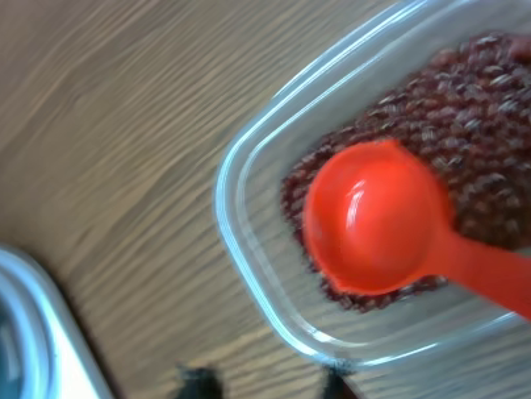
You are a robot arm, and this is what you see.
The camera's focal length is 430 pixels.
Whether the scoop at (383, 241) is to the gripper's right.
Yes
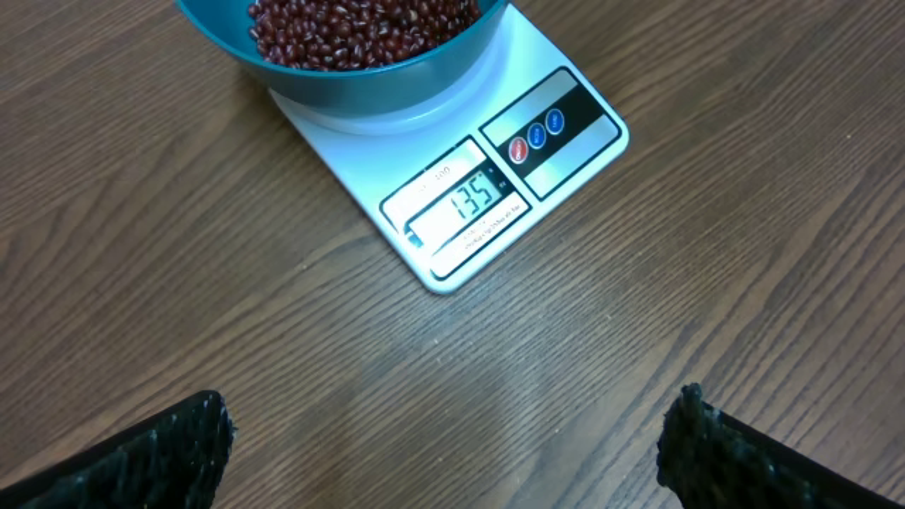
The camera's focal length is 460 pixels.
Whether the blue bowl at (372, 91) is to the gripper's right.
No
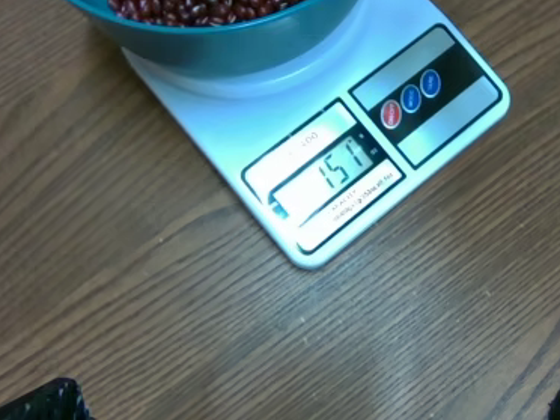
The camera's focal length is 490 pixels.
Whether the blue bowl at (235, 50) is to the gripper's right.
No
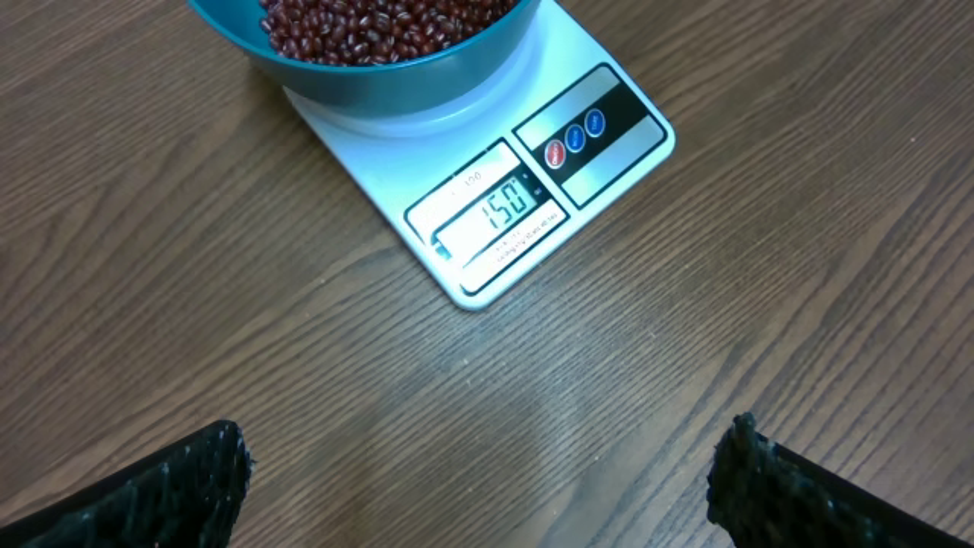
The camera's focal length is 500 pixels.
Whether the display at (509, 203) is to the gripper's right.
Yes
